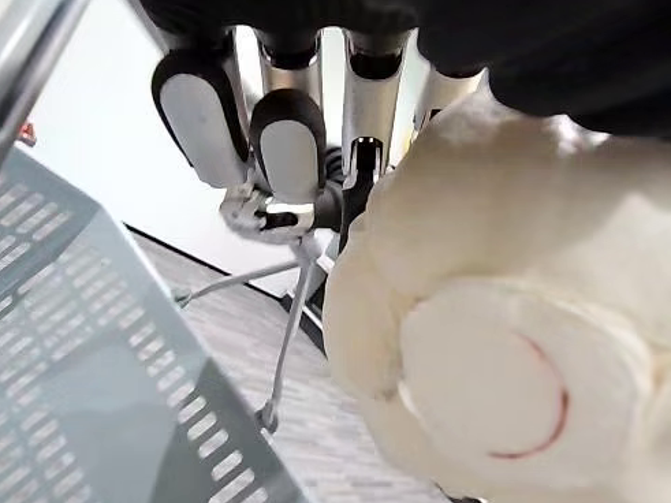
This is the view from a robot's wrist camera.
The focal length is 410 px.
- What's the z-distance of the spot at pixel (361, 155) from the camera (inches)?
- The distance between the lens and the spot at pixel (361, 155) is 5.6 inches.
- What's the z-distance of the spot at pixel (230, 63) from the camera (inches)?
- The distance between the lens and the spot at pixel (230, 63) is 3.5 inches.
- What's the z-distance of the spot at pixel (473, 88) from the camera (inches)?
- The distance between the lens and the spot at pixel (473, 88) is 5.0 inches.
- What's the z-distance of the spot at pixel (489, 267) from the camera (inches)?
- The distance between the lens and the spot at pixel (489, 267) is 2.9 inches.
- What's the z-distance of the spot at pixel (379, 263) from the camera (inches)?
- The distance between the lens and the spot at pixel (379, 263) is 3.3 inches.
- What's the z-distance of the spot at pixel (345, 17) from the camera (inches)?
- The distance between the lens and the spot at pixel (345, 17) is 2.8 inches.
